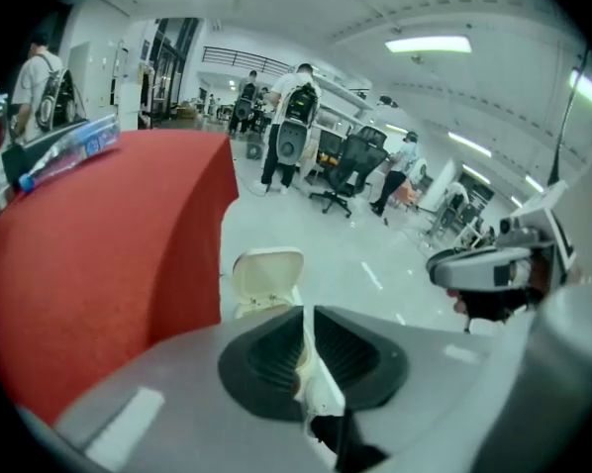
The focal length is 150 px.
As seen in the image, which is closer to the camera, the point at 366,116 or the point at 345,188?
the point at 345,188

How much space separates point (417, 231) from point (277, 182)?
3.069m

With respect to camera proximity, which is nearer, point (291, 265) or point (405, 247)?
point (291, 265)

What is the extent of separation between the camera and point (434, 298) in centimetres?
129.4

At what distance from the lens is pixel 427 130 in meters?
3.463

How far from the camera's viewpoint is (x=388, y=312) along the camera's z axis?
102.8 centimetres

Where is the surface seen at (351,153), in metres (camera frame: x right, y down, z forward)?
(0.610, -0.914, 1.443)

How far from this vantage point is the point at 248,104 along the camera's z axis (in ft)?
7.804

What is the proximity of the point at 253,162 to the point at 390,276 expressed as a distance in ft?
9.387

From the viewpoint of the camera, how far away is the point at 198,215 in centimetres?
17.6

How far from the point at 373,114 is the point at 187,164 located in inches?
164.09

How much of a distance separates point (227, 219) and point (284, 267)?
3.670 ft

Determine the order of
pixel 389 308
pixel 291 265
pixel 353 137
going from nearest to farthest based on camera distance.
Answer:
1. pixel 291 265
2. pixel 389 308
3. pixel 353 137

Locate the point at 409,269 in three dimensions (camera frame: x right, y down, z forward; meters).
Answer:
(1.418, 0.429, 1.565)

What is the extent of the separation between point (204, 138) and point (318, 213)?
5.350 ft

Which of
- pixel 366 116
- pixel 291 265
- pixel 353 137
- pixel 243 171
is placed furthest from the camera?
pixel 366 116

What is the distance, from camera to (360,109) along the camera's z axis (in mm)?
2715

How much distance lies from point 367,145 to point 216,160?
62.56 inches

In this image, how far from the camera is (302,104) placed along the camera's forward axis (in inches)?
45.12

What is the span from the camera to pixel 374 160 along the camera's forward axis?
1.424m

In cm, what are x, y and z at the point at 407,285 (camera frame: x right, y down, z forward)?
(119.4, 54.1, 133.0)

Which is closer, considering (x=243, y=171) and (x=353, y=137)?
(x=353, y=137)

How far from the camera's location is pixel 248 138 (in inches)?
118.37
